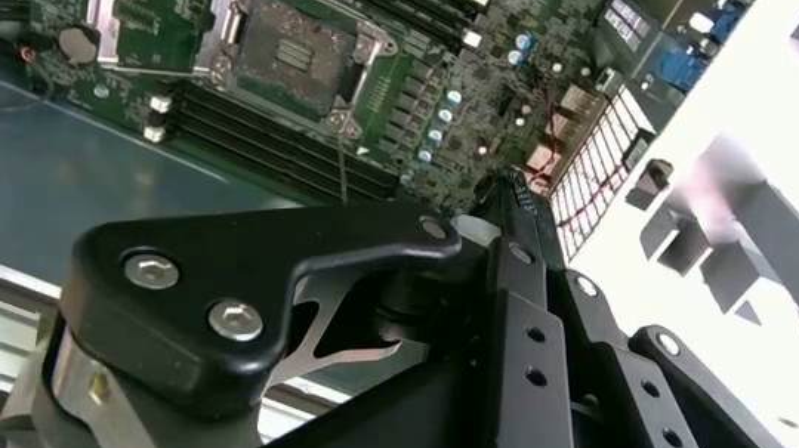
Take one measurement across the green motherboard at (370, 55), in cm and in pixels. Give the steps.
Actual span ≈ 32.2 cm
Edge pixels: (39, 55), (592, 55)
Span in pixels = 592 − 39 = 553 px
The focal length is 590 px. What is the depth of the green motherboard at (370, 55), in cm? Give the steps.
Distance from the camera = focal length × actual span / span in pixels = 590 × 32.2 / 553 = 34.4 cm
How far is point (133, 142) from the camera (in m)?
0.36
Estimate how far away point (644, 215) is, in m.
0.21
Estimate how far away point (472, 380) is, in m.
0.09
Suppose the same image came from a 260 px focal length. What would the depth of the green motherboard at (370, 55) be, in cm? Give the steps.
Distance from the camera = focal length × actual span / span in pixels = 260 × 32.2 / 553 = 15.1 cm
